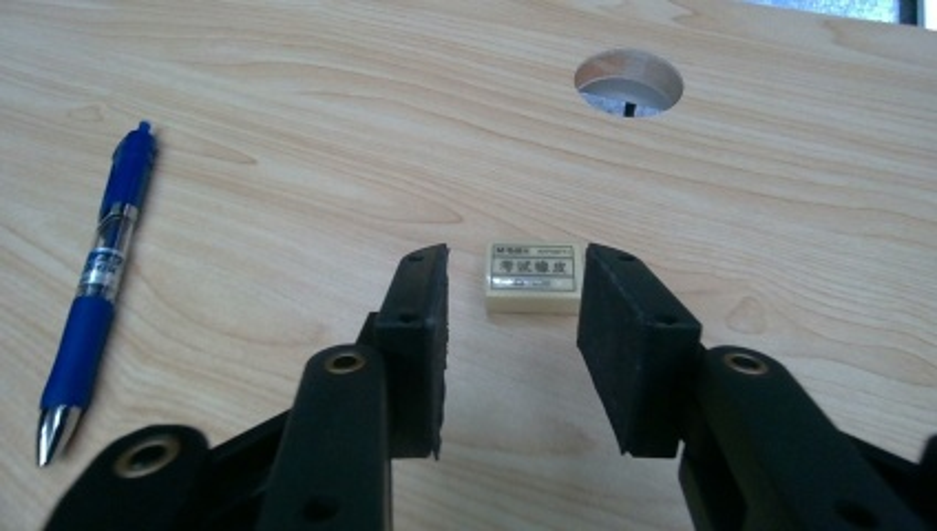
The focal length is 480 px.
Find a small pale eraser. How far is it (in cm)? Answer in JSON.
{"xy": [535, 268], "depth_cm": 15.8}
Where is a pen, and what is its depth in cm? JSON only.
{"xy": [69, 386], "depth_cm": 15.0}
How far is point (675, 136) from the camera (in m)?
0.204
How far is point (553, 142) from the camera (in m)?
0.206
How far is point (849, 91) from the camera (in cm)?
21.3
